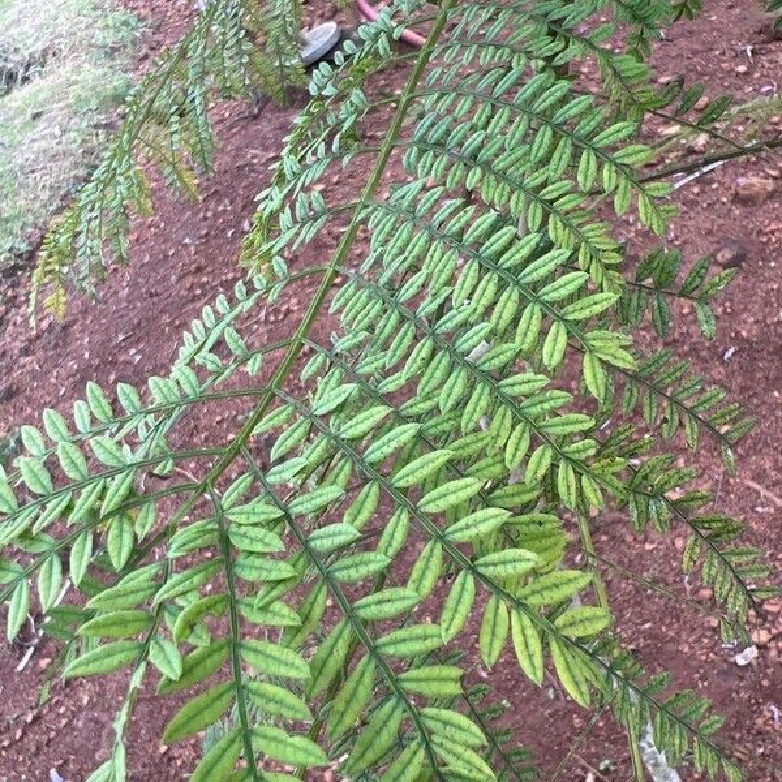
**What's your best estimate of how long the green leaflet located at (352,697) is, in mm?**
Roughly 42 mm at its longest.

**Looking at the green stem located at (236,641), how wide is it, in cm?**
Looks like 0.3 cm.

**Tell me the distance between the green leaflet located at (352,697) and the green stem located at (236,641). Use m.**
The distance is about 0.059 m.

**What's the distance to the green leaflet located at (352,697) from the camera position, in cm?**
62.5 cm or so.

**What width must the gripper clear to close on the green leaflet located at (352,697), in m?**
Something like 0.014 m.

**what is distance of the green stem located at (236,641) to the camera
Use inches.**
Estimated at 24.4 in.

